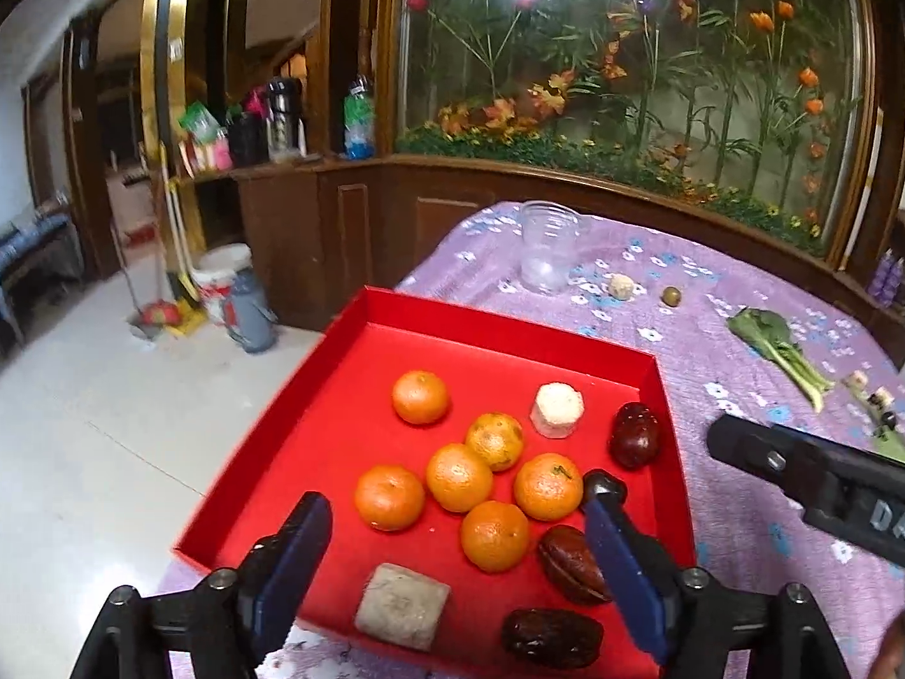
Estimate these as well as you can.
Q: By the rule that equal-sized things look smaller with distance, which of two equal-sized objects at these positions would seem largest, the white chunk or the small green fruit at pixel x=671, y=295? Format: JSON
A: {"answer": "the white chunk"}
Q: Sliding the grey-brown block at pixel x=404, y=607 toward the white chunk? Push it left or right, as the camera sees it? Format: JSON
A: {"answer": "right"}
Q: Suppose this photo were printed on window glass so it reads correctly from indoors. Seen from indoors, is the small green fruit at pixel x=671, y=295 to the right or left of the grey-brown block at pixel x=404, y=607? Format: JSON
A: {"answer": "right"}
Q: In the picture, is moving to the small green fruit at pixel x=671, y=295 from the centre a move towards or away from the left edge? Format: JSON
A: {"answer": "away from"}
Q: Which of the white chunk or the small green fruit at pixel x=671, y=295 sits with a smaller gap to the image's lower border? Format: JSON
A: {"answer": "the white chunk"}
